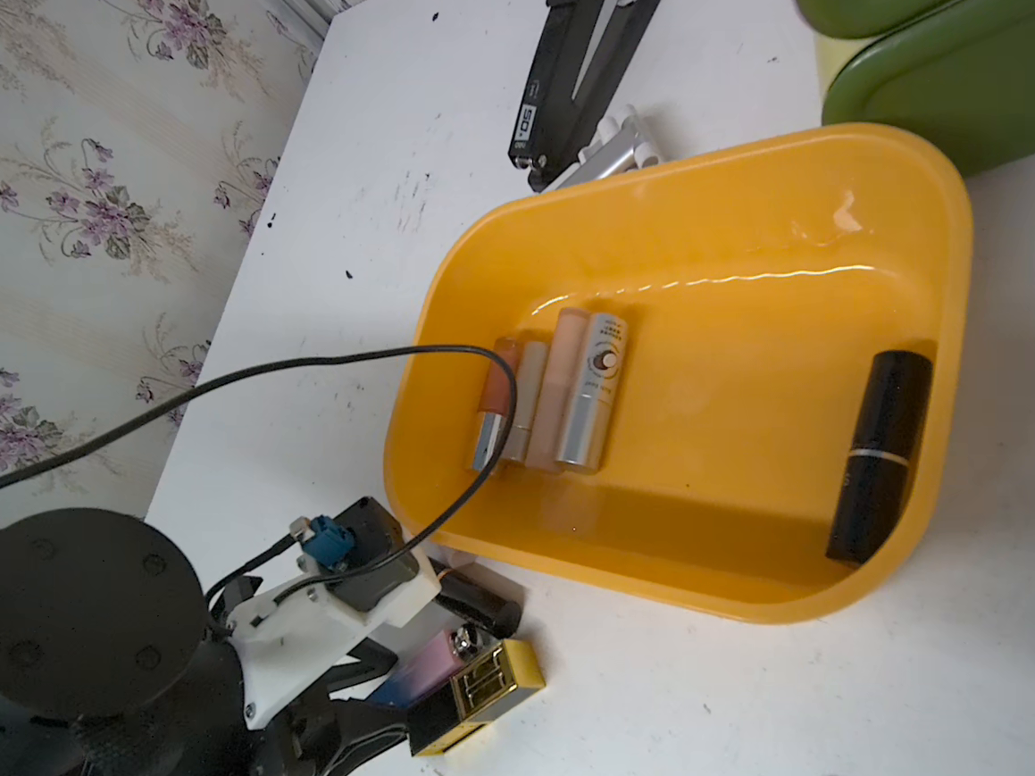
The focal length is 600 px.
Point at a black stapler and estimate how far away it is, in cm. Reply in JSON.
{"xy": [566, 95], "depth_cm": 36.4}
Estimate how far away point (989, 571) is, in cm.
20.5
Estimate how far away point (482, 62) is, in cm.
47.9
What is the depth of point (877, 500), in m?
0.21
